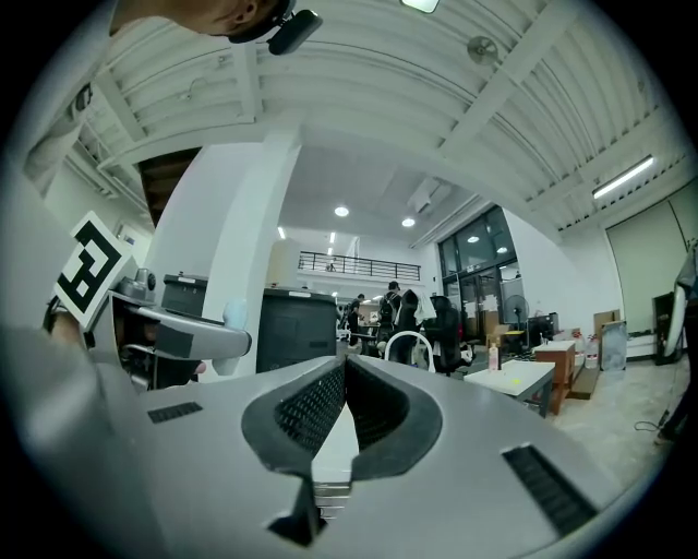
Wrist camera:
### How far do you reckon the surface at (328, 334) is from the surface at (443, 339) (meters)? Tell me briefly.
Best guess: 1.30 m.

### Is the distance from the camera to the surface at (443, 339) greater than the distance to the surface at (408, 142)?
yes

### How far back from the lens is the surface at (422, 251) (meters)? Tell me briefly.
Roughly 7.10 m.

